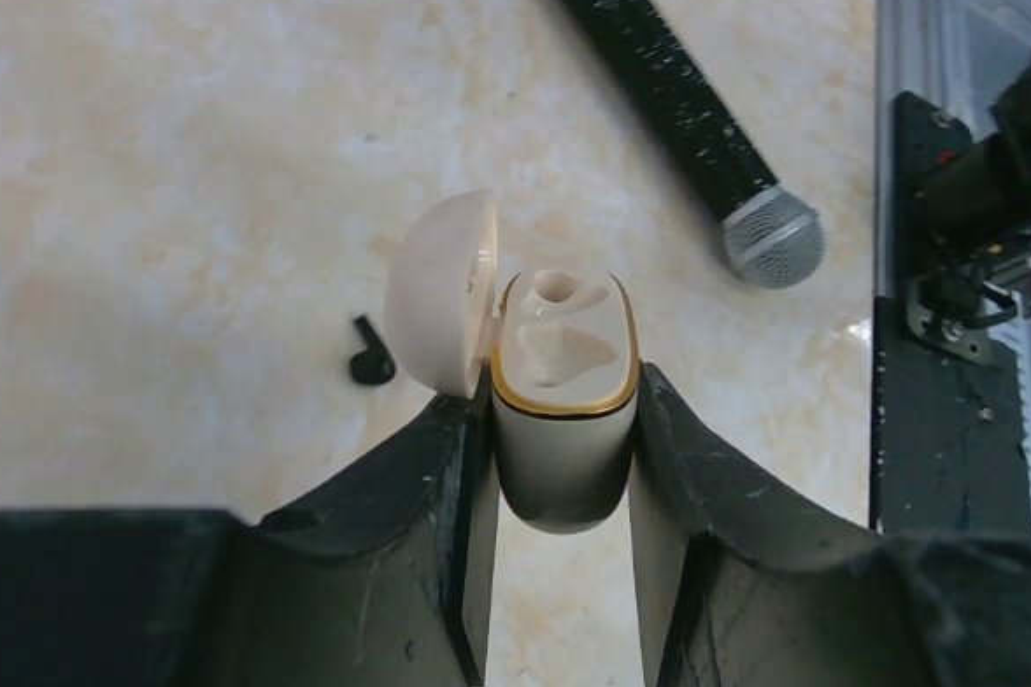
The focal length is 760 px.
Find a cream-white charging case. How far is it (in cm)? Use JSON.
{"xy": [556, 340], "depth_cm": 12.1}
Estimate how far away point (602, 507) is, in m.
0.12
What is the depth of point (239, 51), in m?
0.34
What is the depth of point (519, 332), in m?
0.12
